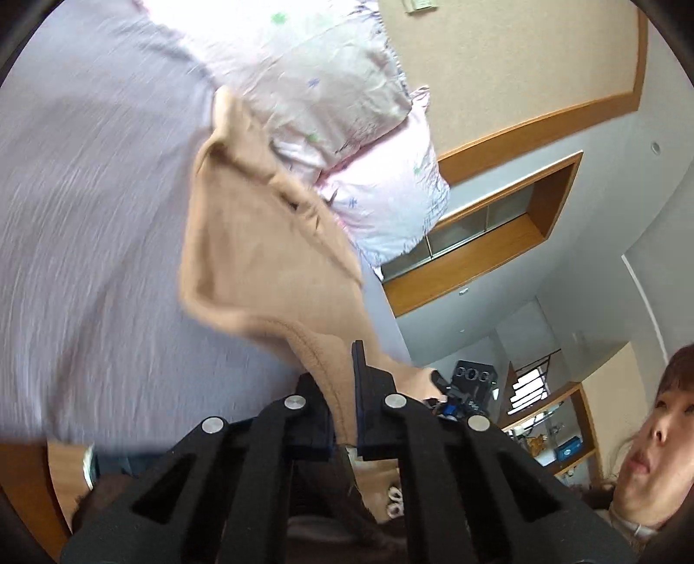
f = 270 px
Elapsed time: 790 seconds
Prompt: The point at <347, 113> vs point <180, 331>: is the first one nearer the camera? Return a boolean.
Response: false

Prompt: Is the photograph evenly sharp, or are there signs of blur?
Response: Some blur is visible.

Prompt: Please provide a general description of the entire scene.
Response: A wide-angle camera mounted on a gripper looks across a bed on which a tan garment is spread, with the black jaws at the garment's lower edge. Pale patterned pillows rest at the far side of the bed, beside a wall with wooden trim. A person's face is visible at the right, and another black device appears near the edge of the bed.

Prompt: Is the soft tan fleece garment at <265, 260> in front of point <410, 282>, as seen from the camera? Return a boolean.
Response: true

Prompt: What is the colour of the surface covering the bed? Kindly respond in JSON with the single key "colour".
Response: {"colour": "grey"}

Prompt: Tell me how far into the scene point <403, 279> sits, measured from the camera. Answer in metres. A rough figure will do.
Response: 2.3 m

Prompt: depth of point <413, 316>
Answer in metres. A rough figure will do.
Response: 2.3 m

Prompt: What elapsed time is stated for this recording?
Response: 790 seconds

